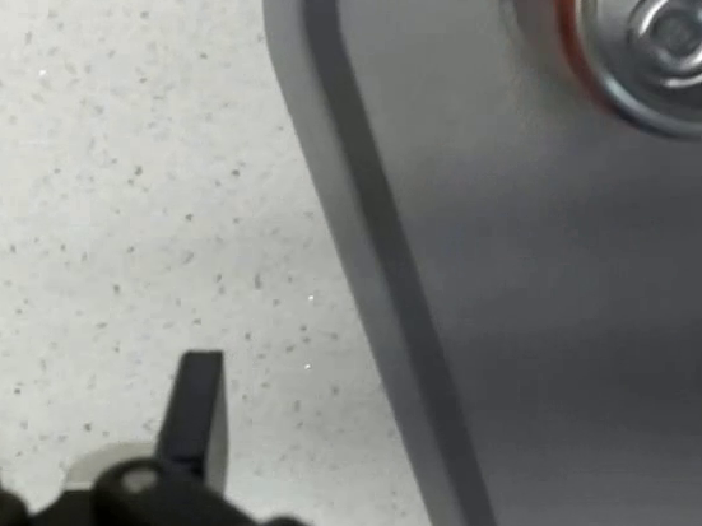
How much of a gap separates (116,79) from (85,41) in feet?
0.05

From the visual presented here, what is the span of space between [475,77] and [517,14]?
0.84 inches

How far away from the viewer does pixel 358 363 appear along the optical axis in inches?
12.53

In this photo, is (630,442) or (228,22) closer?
(228,22)

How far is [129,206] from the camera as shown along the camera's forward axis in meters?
0.30

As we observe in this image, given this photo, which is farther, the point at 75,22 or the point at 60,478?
the point at 60,478

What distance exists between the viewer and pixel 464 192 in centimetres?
29.8

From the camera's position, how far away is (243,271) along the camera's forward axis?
30.9cm

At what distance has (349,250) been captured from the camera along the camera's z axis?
305mm

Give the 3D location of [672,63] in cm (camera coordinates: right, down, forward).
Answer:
(6.3, -3.9, 18.8)

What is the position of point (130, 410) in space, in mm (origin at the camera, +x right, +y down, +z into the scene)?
(-78, 52, 326)

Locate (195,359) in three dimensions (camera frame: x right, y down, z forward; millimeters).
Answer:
(-26, 16, 152)

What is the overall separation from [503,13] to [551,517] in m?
0.17

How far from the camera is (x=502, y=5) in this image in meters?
0.28

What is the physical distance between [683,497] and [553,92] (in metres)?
0.15

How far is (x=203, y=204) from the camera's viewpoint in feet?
0.99

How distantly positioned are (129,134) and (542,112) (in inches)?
5.06

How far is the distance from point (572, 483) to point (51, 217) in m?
0.20

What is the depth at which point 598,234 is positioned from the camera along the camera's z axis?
30.2 cm

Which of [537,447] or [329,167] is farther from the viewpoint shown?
[537,447]

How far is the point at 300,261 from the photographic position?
0.31 m
